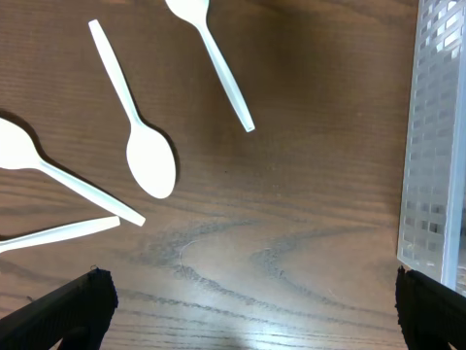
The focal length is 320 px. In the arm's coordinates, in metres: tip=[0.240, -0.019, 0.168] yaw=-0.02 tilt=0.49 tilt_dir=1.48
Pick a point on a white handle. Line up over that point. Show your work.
White handle: pixel (84, 189)
Going straight down, the gripper lands at: (244, 221)
Offset right in the picture ≈ -0.140 m
Offset up in the picture ≈ 0.027 m
Picture right, in the arm's axes = (cos(yaw), sin(yaw)) = (cos(-0.02), sin(-0.02)) = (1.000, -0.020)
Picture up, in the arm's axes = (-sin(yaw), cos(yaw)) = (0.020, 1.000)
Move = offset right × picture right + offset up × picture up = -0.140 × (1.000, -0.020) + 0.027 × (0.020, 1.000) = (-0.139, 0.030) m
Target = tip + move = (0.240, -0.019) + (-0.139, 0.030) = (0.101, 0.011) m
Distance to move = √((-0.139)² + 0.030²) = 0.142 m
Already lined up (within 0.02 m)? 0.142 ≥ 0.02, so no
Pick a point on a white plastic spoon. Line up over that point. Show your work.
White plastic spoon: pixel (185, 14)
Going straight down, the gripper lands at: (244, 221)
Offset right in the picture ≈ -0.054 m
Offset up in the picture ≈ 0.183 m
Picture right, in the arm's axes = (cos(yaw), sin(yaw)) = (cos(-0.02), sin(-0.02)) = (1.000, -0.020)
Picture up, in the arm's axes = (-sin(yaw), cos(yaw)) = (0.020, 1.000)
Move = offset right × picture right + offset up × picture up = -0.054 × (1.000, -0.020) + 0.183 × (0.020, 1.000) = (-0.050, 0.184) m
Target = tip + move = (0.240, -0.019) + (-0.050, 0.184) = (0.190, 0.165) m
Distance to move = √((-0.050)² + 0.184²) = 0.191 m
Already lined up (within 0.02 m)? 0.191 ≥ 0.02, so no
